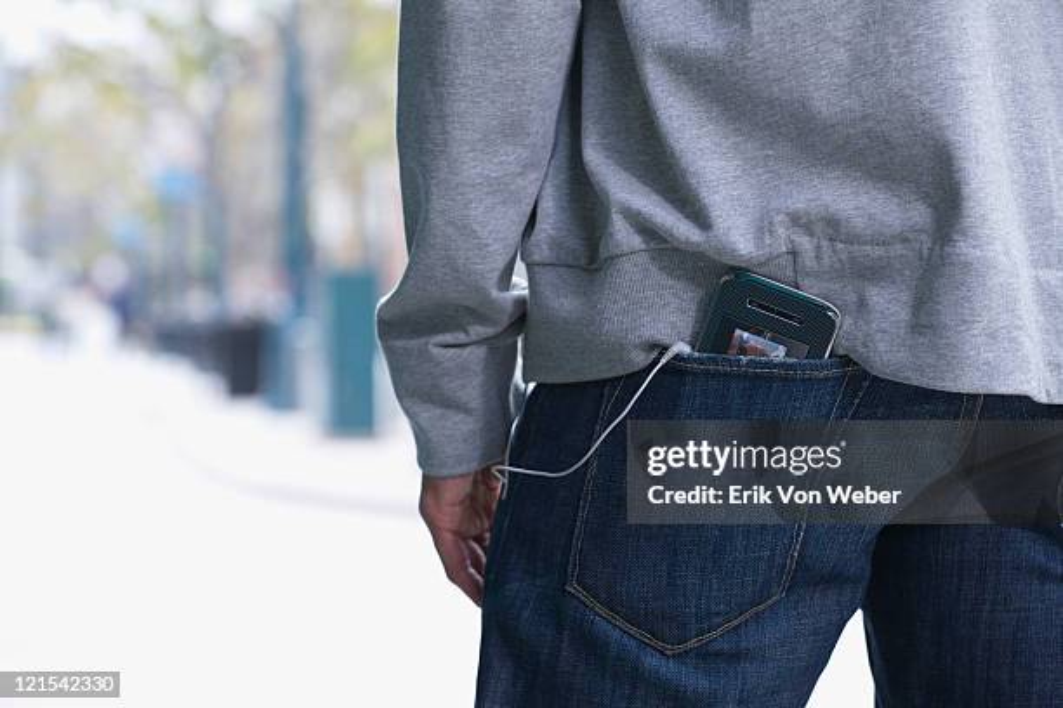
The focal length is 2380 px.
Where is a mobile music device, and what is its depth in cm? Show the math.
Position in the image: (768, 320)
Endpoints: (709, 313), (838, 327)
Apparent span = √((838 − 709)² + (327 − 313)²) = 130 px
Actual span ≈ 7.0 cm
Depth = focal length × actual span / apparent span = 2380 × 7.0 / 130 = 128.2 cm
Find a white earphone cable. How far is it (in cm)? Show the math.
Position in the image: (601, 436)
Endpoints: (502, 495), (692, 349)
Apparent span = √((692 − 502)² + (495 − 349)²) = 240 px
Actual span ≈ 14.0 cm
Depth = focal length × actual span / apparent span = 2380 × 14.0 / 240 = 138.8 cm
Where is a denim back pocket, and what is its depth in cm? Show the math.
Position in the image: (695, 556)
Endpoints: (629, 632), (775, 361)
Apparent span = √((775 − 629)² + (632 − 361)²) = 308 px
Actual span ≈ 16.5 cm
Depth = focal length × actual span / apparent span = 2380 × 16.5 / 308 = 127.5 cm
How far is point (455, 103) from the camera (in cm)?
132.7
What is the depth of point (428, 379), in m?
1.390
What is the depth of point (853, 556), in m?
1.292
